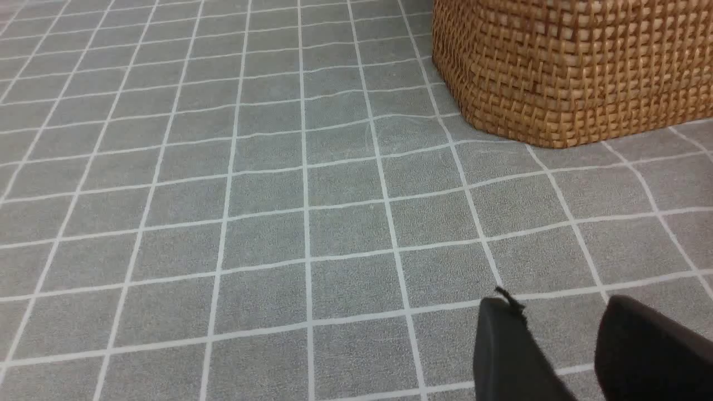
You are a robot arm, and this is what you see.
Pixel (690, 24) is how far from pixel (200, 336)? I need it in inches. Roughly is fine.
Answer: About 12 inches
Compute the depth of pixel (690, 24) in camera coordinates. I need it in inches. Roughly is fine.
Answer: About 11 inches
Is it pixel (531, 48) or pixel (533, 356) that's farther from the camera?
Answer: Pixel (531, 48)
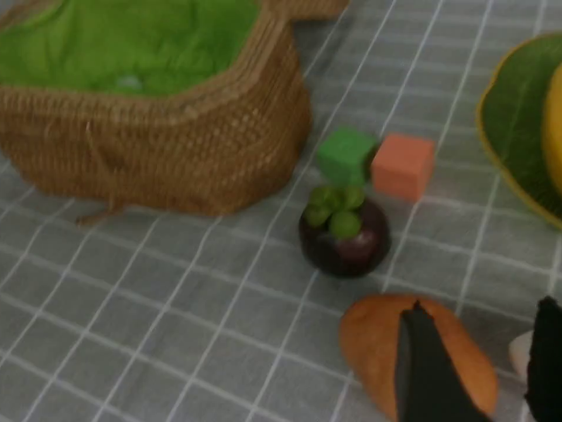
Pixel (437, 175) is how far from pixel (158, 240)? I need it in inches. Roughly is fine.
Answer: About 9 inches
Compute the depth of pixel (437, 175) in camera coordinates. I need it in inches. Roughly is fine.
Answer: About 17 inches
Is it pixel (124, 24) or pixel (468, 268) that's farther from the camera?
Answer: Pixel (124, 24)
